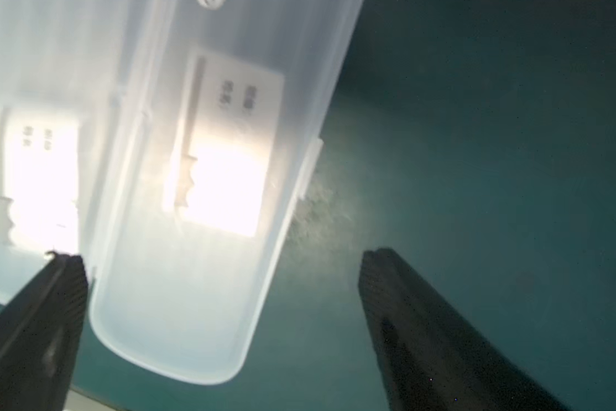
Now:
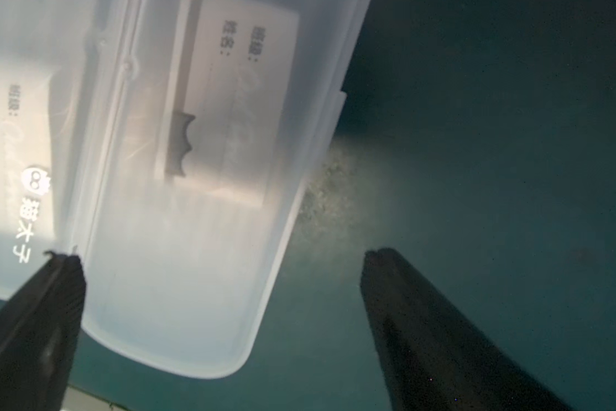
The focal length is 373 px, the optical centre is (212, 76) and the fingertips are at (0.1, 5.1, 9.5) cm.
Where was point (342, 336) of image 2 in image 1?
[327, 348]
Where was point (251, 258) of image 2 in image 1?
[245, 277]
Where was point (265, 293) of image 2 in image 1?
[258, 307]
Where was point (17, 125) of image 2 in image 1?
[49, 162]
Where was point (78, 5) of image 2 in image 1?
[103, 65]
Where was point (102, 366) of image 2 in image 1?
[112, 373]
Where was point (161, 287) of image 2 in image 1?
[167, 302]
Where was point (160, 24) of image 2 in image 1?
[170, 83]
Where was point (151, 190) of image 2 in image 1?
[160, 219]
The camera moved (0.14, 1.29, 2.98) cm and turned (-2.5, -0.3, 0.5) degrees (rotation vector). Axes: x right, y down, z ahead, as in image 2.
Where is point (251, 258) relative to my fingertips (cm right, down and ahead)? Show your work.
In image 1: (245, 277)
Lens distortion: small
Without the rotation = (245, 277) rotated by (2.5, 0.3, -0.5) degrees = (248, 256)
Disparity in x = 248 − 251 = -3 px, too small to triangulate
Depth ≈ 15.3 cm
Right of the camera ≈ 1.6 cm
Down from the camera ≈ 7.0 cm
From the fingertips = (right, down, depth) − fingertips = (1.6, 7.0, 15.3) − (0.1, 5.1, 9.5) = (1.5, 1.9, 5.8) cm
Between the fingers? no
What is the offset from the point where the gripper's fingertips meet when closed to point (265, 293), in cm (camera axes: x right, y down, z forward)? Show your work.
In image 1: (258, 307)
Lens distortion: small
Without the rotation = (258, 307) rotated by (2.5, 0.3, -0.5) degrees = (261, 285)
Disparity in y = 285 − 293 = -8 px, too small to triangulate
Depth ≈ 15.6 cm
Right of the camera ≈ 2.2 cm
Down from the camera ≈ 8.5 cm
From the fingertips = (right, down, depth) − fingertips = (2.2, 8.5, 15.6) − (0.1, 5.1, 9.5) = (2.1, 3.4, 6.1) cm
Between the fingers? no
